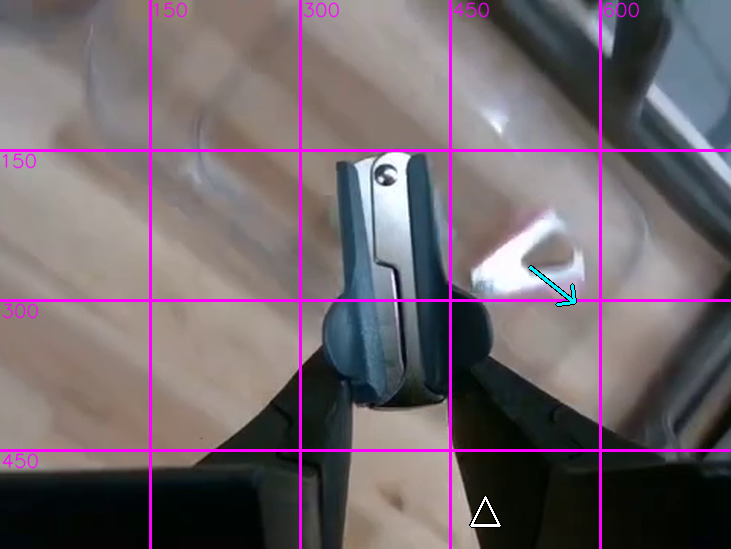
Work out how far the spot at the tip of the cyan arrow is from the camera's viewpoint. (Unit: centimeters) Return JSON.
{"estimate_cm": 28.0}

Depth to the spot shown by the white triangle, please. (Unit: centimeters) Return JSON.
{"estimate_cm": 8.2}

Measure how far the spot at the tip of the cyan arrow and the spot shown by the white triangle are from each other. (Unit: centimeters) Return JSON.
{"estimate_cm": 22.2}

